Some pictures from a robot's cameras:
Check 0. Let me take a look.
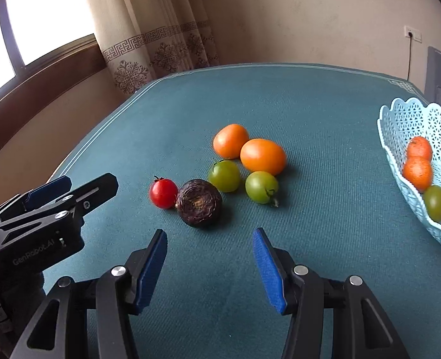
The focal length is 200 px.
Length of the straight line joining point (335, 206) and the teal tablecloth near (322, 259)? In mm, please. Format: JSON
{"answer_mm": 51}
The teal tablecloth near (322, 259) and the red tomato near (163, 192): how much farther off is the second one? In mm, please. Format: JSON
{"answer_mm": 55}
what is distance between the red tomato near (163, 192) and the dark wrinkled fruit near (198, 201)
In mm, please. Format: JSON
{"answer_mm": 41}
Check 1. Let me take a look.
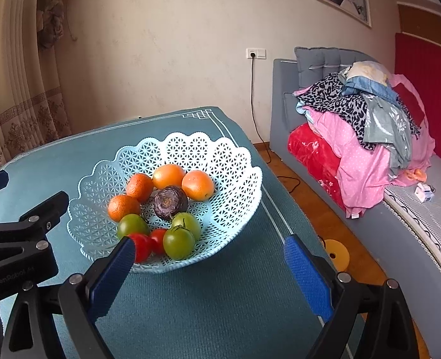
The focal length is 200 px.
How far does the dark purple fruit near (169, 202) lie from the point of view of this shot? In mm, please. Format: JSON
{"answer_mm": 209}
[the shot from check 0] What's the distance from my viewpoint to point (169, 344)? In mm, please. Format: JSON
{"answer_mm": 102}
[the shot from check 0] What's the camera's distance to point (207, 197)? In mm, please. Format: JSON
{"answer_mm": 162}
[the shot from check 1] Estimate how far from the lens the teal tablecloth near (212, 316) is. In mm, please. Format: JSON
{"answer_mm": 137}
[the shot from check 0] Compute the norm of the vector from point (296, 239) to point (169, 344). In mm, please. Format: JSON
{"answer_mm": 129}
